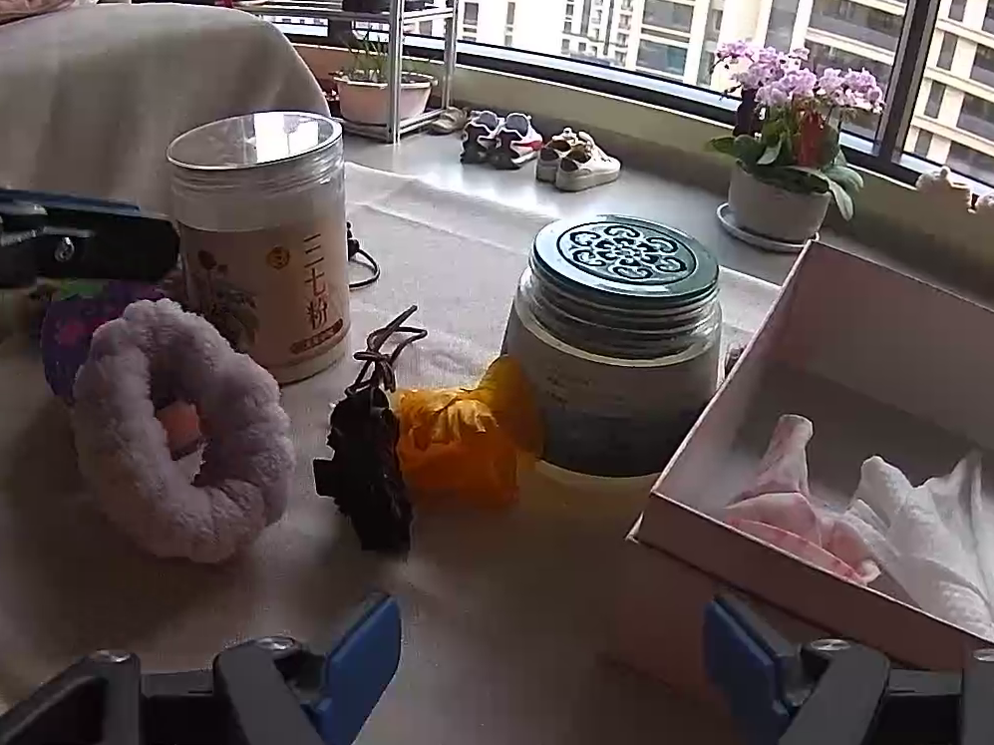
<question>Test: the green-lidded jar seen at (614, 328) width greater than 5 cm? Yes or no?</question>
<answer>yes</answer>
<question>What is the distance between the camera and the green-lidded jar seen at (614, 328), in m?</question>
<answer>The distance between the lens and the green-lidded jar seen at (614, 328) is 0.236 m.</answer>
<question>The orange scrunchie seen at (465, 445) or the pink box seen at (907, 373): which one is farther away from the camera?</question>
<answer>Of the orange scrunchie seen at (465, 445) and the pink box seen at (907, 373), the one farther from the camera is the pink box.</answer>
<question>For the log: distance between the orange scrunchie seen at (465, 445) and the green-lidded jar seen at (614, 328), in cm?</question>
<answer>Taking depth into account, the orange scrunchie seen at (465, 445) and the green-lidded jar seen at (614, 328) are 6.5 cm apart.</answer>
